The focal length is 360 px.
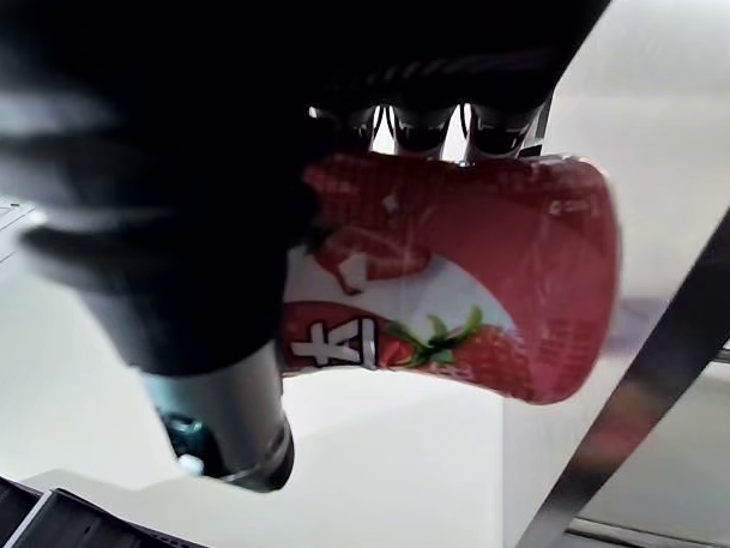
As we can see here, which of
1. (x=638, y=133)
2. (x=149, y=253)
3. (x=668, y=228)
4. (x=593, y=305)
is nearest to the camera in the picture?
(x=149, y=253)

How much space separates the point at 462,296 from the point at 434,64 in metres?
0.047

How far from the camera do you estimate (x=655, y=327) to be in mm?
177

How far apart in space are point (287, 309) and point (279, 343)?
0.012 meters

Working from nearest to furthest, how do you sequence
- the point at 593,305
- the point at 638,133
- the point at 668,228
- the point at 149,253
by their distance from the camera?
the point at 149,253 < the point at 593,305 < the point at 668,228 < the point at 638,133

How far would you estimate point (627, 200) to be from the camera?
0.784 ft

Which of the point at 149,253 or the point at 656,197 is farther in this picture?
the point at 656,197

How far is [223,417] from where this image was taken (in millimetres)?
71

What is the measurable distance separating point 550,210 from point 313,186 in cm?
5.3

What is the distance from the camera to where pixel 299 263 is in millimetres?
85

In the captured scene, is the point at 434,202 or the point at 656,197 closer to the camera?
the point at 434,202

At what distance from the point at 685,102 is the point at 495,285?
208 millimetres

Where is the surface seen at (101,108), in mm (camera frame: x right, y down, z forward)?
(-31, -19, 42)

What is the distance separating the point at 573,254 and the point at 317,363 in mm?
64

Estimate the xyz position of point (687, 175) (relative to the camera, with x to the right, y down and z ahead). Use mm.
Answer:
(155, -47, 182)

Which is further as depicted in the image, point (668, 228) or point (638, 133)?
point (638, 133)

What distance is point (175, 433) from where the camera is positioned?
0.072m

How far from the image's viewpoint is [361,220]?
0.084 m

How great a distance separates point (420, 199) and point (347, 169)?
0.062 ft

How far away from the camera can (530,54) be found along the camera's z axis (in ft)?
0.209

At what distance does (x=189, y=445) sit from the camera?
0.073 meters

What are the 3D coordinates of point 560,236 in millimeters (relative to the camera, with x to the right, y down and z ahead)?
(42, -8, 80)

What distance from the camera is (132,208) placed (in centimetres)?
4.9
